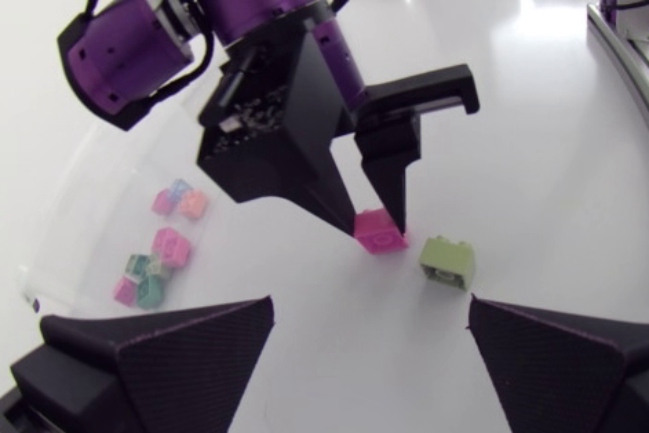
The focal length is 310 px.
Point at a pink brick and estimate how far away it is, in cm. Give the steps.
Location: (378, 235)
Edges: (354, 235), (398, 228)
Apparent size = sqrt((398 - 354)^2 + (235 - 228)^2) = 45 px
Physical size: about 3.1 cm
Distance = focal length * physical size / apparent size = 310 * 3.1 / 45 = 21.4 cm
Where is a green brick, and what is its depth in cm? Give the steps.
Location: (445, 257)
Edges: (420, 254), (475, 268)
Apparent size = sqrt((475 - 420)^2 + (268 - 254)^2) = 57 px
Physical size: about 3.6 cm
Distance = focal length * physical size / apparent size = 310 * 3.6 / 57 = 19.6 cm
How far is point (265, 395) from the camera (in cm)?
21.0
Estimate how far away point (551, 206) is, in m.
0.21
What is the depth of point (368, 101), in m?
0.15
